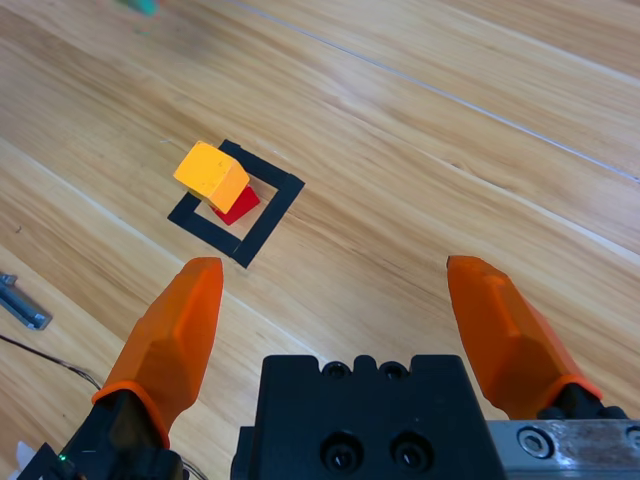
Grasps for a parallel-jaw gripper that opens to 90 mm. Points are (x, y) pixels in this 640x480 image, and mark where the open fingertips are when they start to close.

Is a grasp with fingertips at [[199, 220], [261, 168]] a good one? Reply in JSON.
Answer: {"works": true}

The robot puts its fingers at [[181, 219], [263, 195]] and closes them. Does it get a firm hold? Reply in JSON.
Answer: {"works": false, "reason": "slips"}

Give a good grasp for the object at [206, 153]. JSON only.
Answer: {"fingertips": [[177, 189], [258, 168]]}

